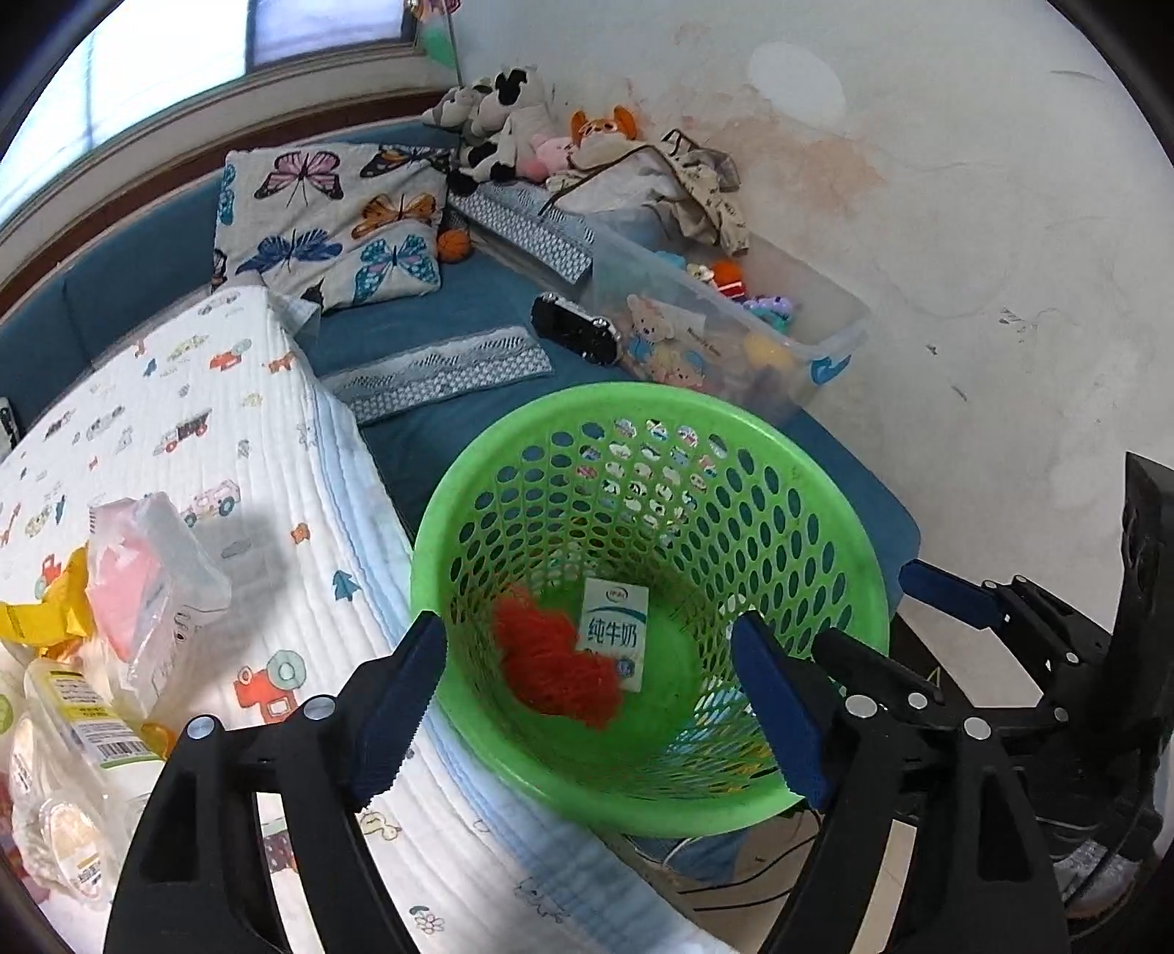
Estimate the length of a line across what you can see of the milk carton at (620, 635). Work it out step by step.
True size ≈ 6.5 cm
Edges: (577, 631), (646, 638)
Size in pixels = sqrt((646 - 577)^2 + (638 - 631)^2) = 69 px
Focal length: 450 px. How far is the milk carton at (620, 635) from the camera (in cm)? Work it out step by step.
Distance = focal length * true size / size in pixels = 450 * 6.5 / 69 = 42.4 cm
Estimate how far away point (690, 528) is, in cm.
37.8
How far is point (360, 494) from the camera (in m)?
0.232
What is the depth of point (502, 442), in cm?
25.5
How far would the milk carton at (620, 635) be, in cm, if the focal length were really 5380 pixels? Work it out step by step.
Distance = focal length * true size / size in pixels = 5380 * 6.5 / 69 = 506.8 cm
